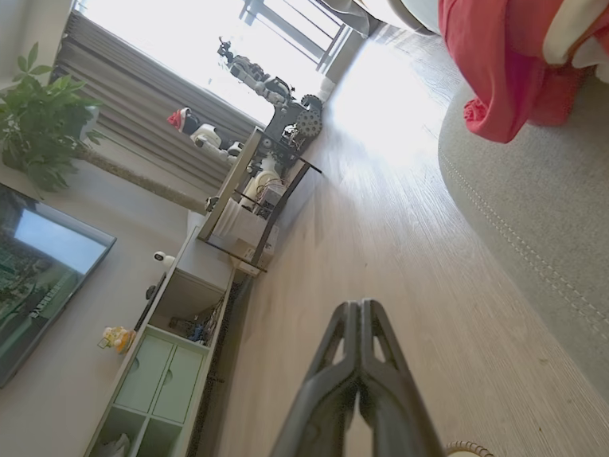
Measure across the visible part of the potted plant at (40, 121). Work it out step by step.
Physical span ≈ 71.2 cm
Edge pixels: (5, 163), (74, 82)
Span in the image = √((74 - 5)² + (163 - 82)²) = 106 px
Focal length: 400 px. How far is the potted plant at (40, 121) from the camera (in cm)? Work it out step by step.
Distance = focal length · physical span / span in the image = 400 · 71.2 / 106 = 268.7 cm
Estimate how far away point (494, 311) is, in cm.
70.2
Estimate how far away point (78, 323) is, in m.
2.067
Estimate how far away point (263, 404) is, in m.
1.474
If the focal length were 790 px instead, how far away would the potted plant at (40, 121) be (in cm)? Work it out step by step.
Distance = focal length · physical span / span in the image = 790 · 71.2 / 106 = 530.6 cm
